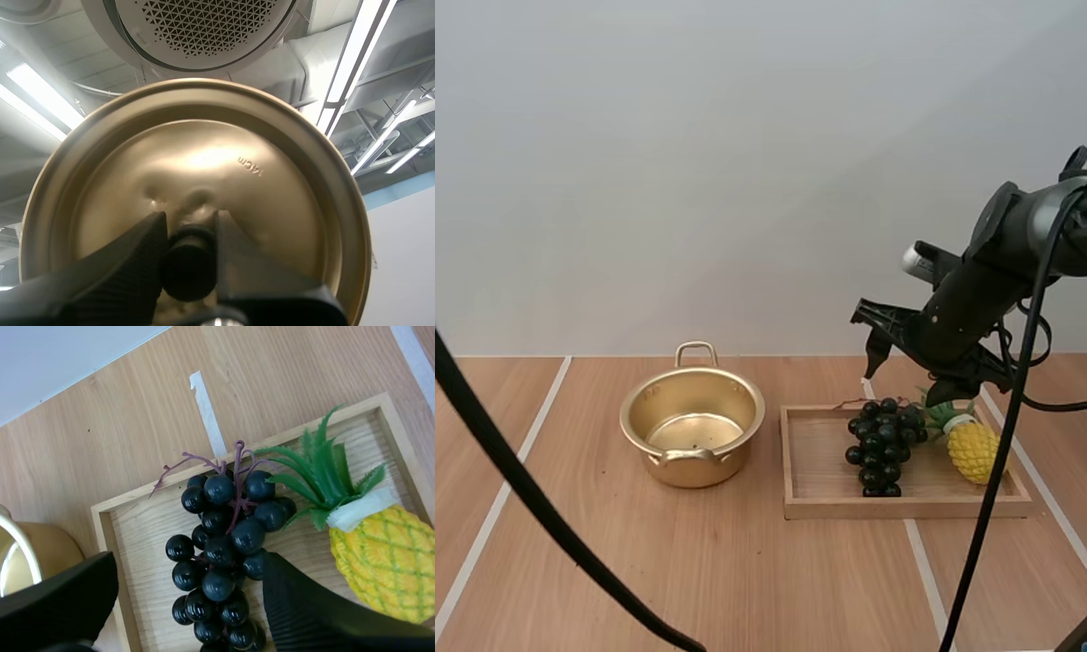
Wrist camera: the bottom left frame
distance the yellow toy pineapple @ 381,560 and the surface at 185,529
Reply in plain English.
That's roughly 5.9 in.

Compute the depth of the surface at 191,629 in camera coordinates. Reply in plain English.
It's about 8.9 in away.

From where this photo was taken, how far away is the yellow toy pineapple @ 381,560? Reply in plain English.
Depth: 5.3 in.

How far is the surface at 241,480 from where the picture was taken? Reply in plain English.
It's 7.5 in away.

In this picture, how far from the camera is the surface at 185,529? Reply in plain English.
Maybe 9.2 in.

